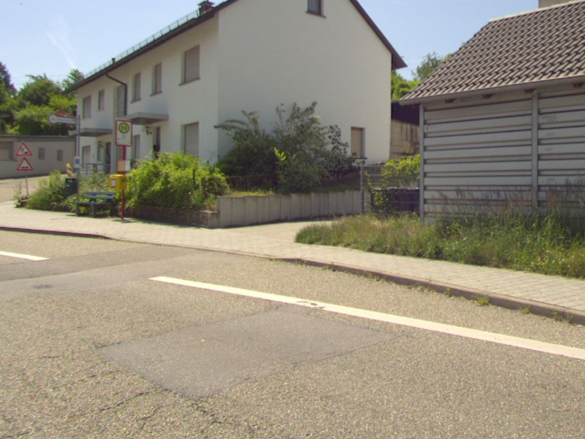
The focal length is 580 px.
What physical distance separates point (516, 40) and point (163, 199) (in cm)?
1084

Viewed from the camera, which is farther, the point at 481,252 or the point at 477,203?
the point at 477,203

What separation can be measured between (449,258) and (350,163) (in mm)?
13061

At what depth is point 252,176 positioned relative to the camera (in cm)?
1814

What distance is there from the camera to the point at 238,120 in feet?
67.1

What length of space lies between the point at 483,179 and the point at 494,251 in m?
1.91

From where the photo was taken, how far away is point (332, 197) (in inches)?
768

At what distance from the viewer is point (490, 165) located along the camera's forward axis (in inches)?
384

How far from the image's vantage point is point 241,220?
16.1 metres

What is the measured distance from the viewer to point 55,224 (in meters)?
17.9

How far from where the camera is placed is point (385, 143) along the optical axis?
2485 cm

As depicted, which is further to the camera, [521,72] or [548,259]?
[521,72]

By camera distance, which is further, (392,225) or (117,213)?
(117,213)

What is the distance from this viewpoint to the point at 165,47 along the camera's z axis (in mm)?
23983

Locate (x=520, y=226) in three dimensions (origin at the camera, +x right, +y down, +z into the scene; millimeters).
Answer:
(3479, 120, 8552)

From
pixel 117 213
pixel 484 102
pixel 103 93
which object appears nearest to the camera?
pixel 484 102

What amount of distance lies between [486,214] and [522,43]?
3.44m

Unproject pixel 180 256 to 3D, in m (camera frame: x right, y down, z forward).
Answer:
(-1.98, 0.63, 11.05)

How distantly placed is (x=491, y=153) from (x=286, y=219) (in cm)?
870

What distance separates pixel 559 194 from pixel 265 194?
10.0 meters

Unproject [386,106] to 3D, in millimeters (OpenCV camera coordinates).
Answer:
(4066, -4766, 24740)

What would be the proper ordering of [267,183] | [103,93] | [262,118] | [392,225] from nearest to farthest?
1. [392,225]
2. [267,183]
3. [262,118]
4. [103,93]

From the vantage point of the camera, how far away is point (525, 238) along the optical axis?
8.33 meters
